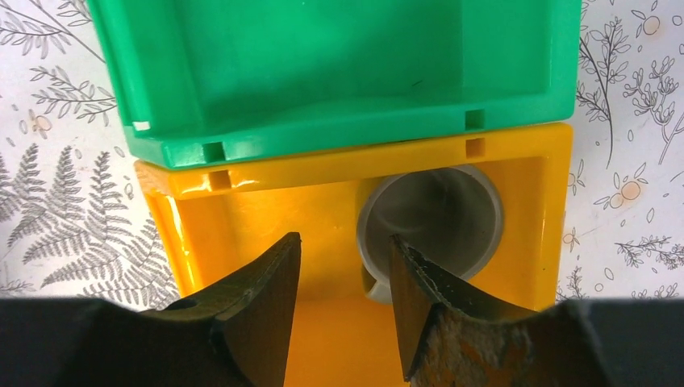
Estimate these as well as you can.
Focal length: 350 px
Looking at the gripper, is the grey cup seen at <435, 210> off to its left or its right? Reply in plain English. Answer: Should be right.
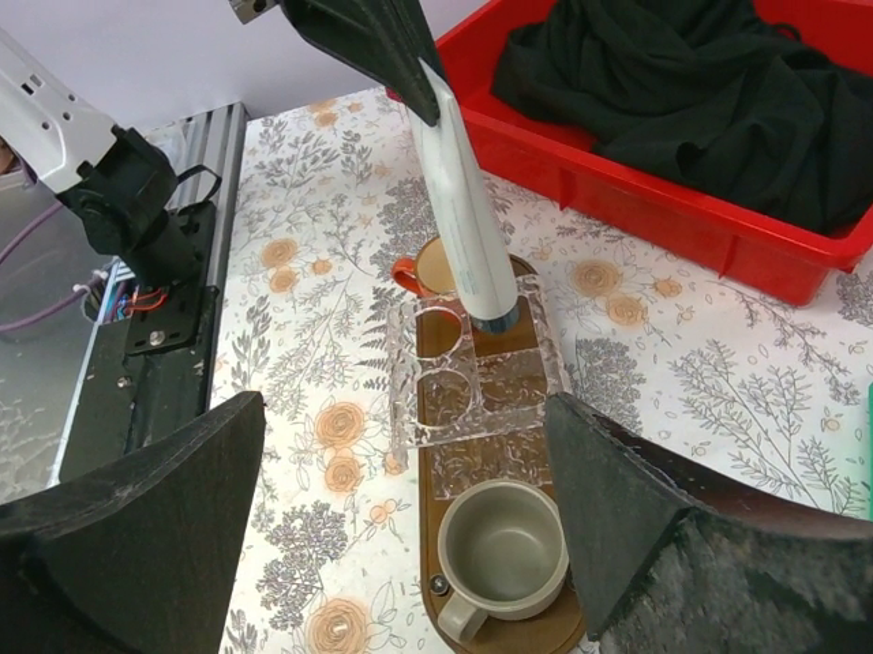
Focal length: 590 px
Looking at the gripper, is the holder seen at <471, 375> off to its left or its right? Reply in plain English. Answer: Should be right.
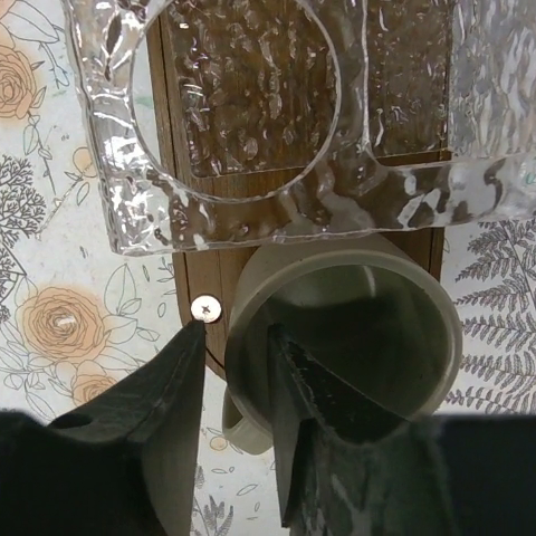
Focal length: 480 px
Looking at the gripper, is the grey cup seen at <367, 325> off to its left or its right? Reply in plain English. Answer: Should be right.
